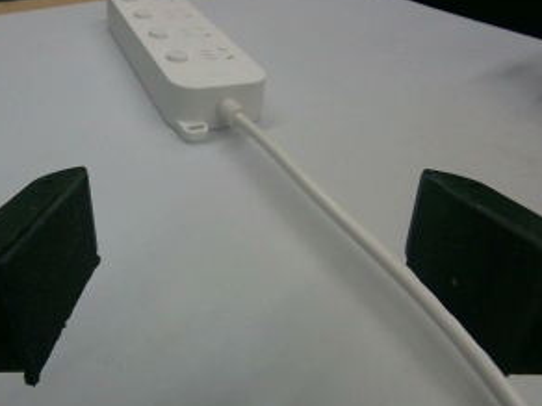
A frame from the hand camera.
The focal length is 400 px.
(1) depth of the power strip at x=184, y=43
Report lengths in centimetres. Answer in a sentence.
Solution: The distance between the lens and the power strip at x=184, y=43 is 28.7 cm.
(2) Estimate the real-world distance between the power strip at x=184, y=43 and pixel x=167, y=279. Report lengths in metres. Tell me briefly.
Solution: Straight-line distance, the power strip at x=184, y=43 to pixel x=167, y=279: 0.189 m.
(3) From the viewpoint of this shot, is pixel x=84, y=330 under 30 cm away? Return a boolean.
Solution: true
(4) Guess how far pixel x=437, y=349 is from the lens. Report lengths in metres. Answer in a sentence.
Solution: The range from the camera to pixel x=437, y=349 is 0.171 m.
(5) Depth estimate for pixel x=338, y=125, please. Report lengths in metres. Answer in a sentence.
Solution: In this image, the depth of pixel x=338, y=125 is roughly 0.301 m.
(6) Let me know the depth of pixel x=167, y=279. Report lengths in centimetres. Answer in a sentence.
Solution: Pixel x=167, y=279 lies at roughly 17.2 cm from the camera.
